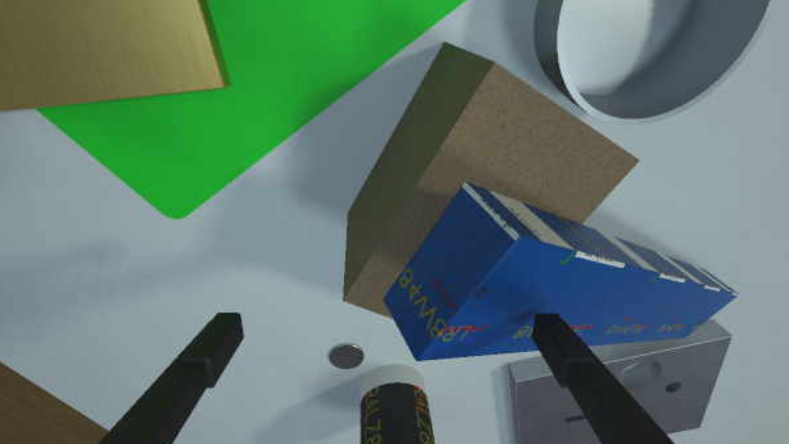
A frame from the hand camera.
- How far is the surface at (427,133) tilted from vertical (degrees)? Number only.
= 0
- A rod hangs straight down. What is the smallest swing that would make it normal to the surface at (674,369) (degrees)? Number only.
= 0
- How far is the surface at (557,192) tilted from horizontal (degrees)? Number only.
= 0
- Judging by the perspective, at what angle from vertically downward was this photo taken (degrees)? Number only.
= 30
